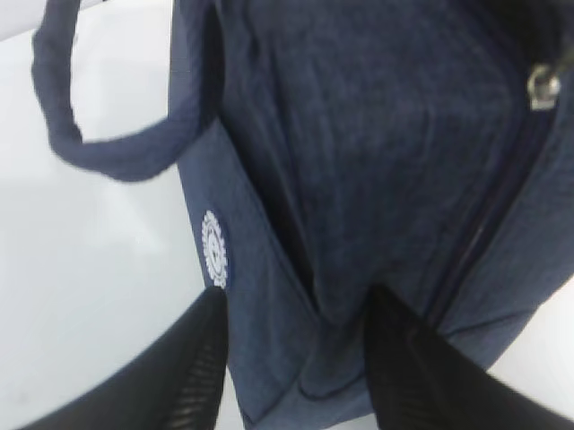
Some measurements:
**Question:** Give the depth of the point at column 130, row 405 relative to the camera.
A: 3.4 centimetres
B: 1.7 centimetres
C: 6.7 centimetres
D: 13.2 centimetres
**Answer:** C

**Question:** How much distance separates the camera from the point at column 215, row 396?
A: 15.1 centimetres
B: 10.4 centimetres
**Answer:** B

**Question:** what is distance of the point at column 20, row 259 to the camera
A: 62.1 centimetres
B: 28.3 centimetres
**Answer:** B

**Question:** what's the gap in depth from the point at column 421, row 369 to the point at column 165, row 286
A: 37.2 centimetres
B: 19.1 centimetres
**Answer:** B

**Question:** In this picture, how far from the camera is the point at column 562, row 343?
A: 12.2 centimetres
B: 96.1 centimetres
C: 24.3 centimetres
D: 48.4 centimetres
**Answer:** C

